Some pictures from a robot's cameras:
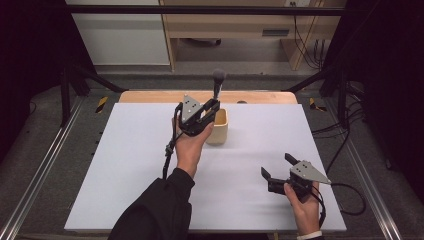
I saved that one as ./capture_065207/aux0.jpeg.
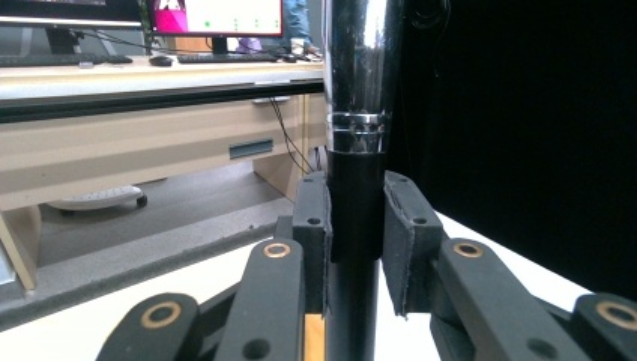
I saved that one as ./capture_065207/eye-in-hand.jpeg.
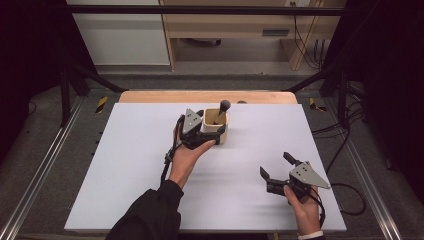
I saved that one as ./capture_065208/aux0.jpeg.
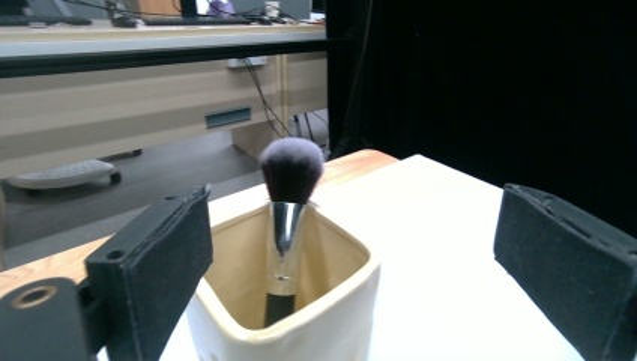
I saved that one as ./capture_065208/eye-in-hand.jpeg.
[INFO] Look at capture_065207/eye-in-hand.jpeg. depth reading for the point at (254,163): 7 feet
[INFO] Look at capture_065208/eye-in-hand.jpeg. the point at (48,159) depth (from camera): 4 feet
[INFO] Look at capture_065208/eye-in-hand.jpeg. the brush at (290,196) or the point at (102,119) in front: the brush at (290,196)
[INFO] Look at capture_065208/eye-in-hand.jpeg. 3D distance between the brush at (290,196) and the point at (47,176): 6 feet
